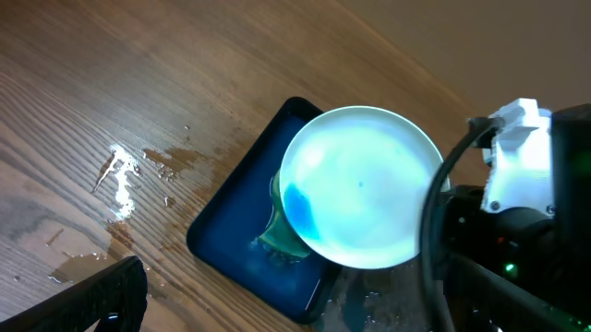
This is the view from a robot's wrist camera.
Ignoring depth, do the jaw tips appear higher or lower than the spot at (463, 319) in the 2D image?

The jaw tips are higher in the 2D image.

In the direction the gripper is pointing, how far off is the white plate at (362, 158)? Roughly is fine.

Looks like 228mm.

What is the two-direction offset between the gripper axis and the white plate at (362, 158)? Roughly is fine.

It's 73mm to the right and 64mm down.

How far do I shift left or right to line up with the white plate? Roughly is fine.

Just about 73mm to the right.

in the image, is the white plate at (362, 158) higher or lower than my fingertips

The white plate at (362, 158) is higher in the image.

